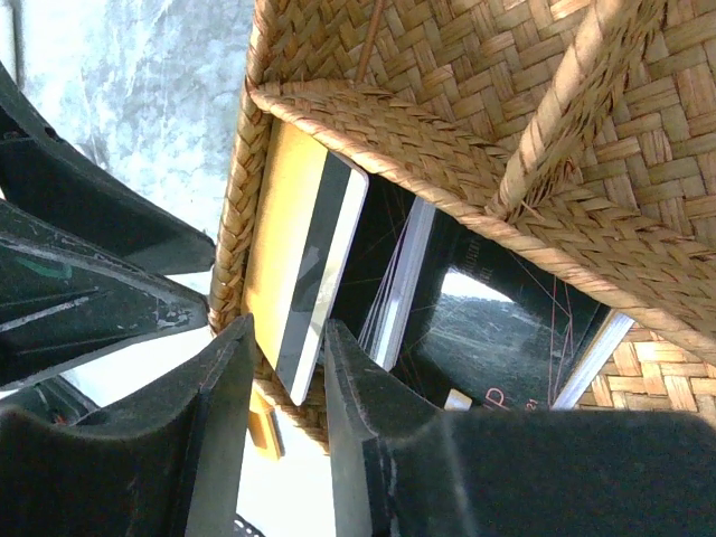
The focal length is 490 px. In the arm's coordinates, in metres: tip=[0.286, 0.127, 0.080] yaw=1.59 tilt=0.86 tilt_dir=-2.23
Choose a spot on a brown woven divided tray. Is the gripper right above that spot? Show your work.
Brown woven divided tray: pixel (565, 116)
Spot straight below the gripper: (305, 318)
Gap right in the image ≈ 0.064 m
Gap up in the image ≈ 0.065 m
Image right, in the arm's axes = (cos(yaw), sin(yaw)) = (cos(1.59), sin(1.59)) = (-0.019, 1.000)
Image up, in the arm's axes = (-sin(yaw), cos(yaw)) = (-1.000, -0.019)
Move = gap right × image right + gap up × image up = 0.064 × (-0.019, 1.000) + 0.065 × (-1.000, -0.019) = (-0.066, 0.063) m
New position = tip + move = (0.286, 0.127) + (-0.066, 0.063) = (0.220, 0.190) m
Distance to move = √((-0.066)² + 0.063²) = 0.091 m
Lined up (within 0.02 m)? 0.091 ≥ 0.02, so no
